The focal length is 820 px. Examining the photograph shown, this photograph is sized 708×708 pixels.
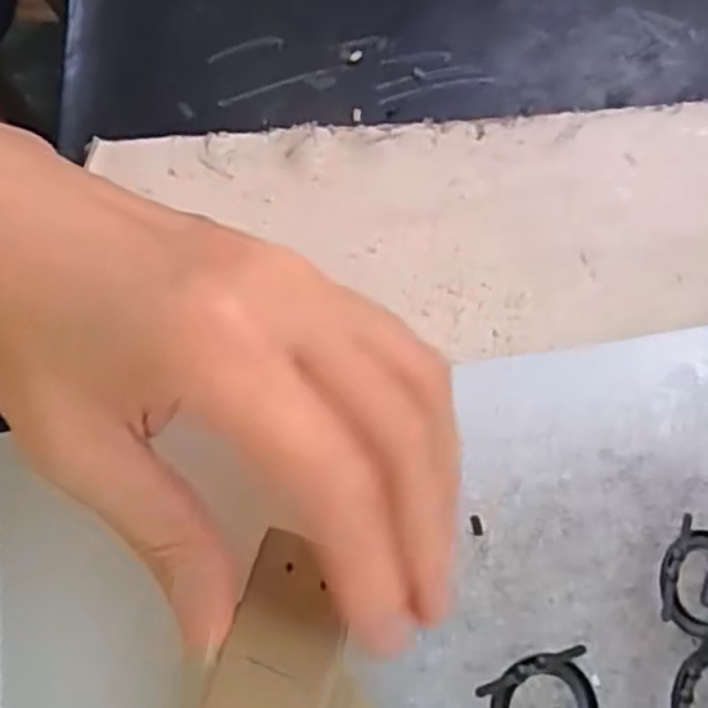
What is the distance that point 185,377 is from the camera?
158 mm

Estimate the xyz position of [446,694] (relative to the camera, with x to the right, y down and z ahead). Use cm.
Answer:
(2.3, 8.7, 21.3)

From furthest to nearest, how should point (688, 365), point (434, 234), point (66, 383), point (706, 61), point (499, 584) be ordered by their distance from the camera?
point (706, 61)
point (434, 234)
point (688, 365)
point (499, 584)
point (66, 383)

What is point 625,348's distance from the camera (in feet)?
0.819

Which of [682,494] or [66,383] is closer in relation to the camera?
[66,383]

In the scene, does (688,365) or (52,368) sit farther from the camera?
(688,365)

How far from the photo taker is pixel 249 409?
15.7 centimetres

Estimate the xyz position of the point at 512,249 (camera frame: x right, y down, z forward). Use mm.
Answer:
(52, -35, 280)

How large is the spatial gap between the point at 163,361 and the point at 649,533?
0.144 m

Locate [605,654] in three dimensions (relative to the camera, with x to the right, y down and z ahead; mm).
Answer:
(65, 78, 218)

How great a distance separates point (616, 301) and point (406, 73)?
12.8 cm

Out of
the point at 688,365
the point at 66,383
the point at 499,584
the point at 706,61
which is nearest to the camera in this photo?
the point at 66,383

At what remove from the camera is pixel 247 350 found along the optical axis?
0.158m

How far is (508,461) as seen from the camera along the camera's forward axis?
0.235m

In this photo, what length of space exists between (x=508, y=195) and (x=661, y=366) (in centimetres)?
7.9

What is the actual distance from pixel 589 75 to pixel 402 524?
0.773 feet

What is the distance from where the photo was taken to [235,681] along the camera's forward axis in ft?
0.641

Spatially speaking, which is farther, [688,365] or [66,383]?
[688,365]

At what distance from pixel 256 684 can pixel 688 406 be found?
5.66 inches

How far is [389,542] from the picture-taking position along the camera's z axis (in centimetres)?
16.9

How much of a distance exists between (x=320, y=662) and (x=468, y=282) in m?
0.133

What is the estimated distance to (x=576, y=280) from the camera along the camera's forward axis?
27.9 centimetres

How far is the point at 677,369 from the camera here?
0.249 meters
